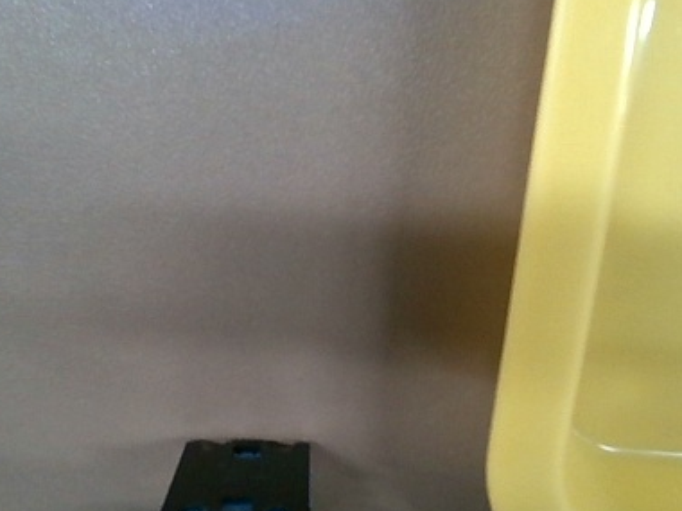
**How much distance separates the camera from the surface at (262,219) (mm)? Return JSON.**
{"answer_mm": 150}

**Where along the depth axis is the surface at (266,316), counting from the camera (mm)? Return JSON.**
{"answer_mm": 154}

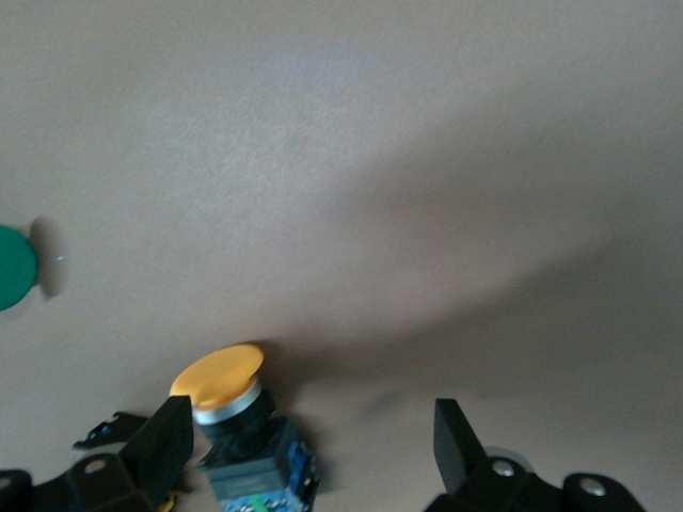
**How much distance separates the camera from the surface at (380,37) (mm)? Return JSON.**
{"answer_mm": 152}

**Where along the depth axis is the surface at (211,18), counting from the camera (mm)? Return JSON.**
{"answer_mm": 160}

